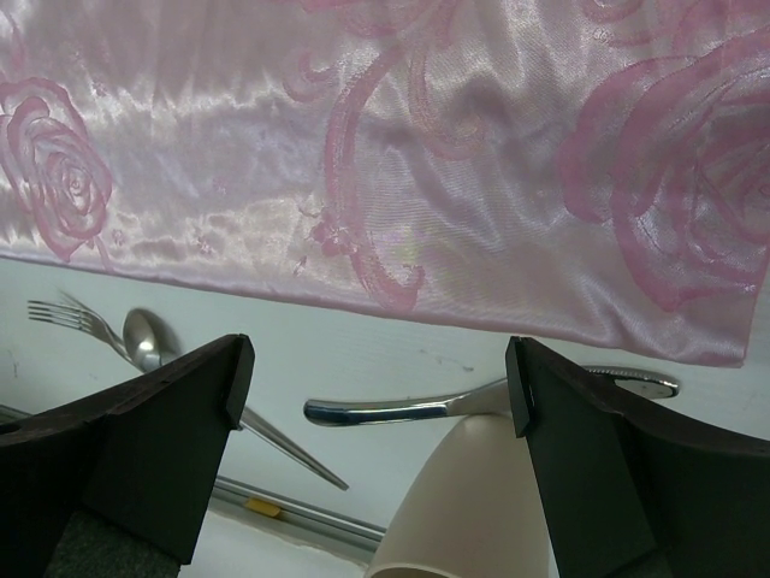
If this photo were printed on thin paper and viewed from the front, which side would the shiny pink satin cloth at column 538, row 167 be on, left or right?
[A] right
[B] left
A
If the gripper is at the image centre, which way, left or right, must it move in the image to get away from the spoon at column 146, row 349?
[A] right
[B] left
A
